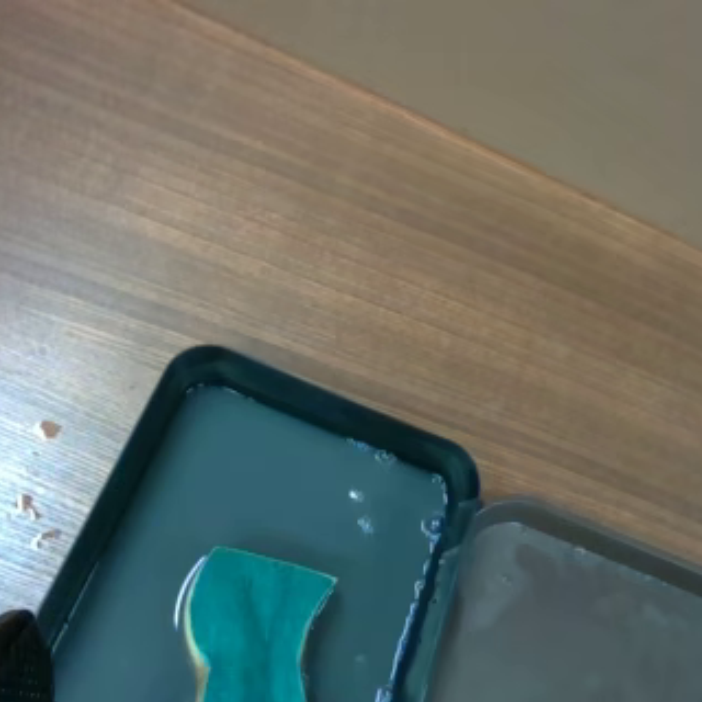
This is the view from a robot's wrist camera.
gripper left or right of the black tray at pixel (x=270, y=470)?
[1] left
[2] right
2
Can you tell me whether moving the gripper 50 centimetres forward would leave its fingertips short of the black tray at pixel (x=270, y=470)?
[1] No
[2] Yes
1
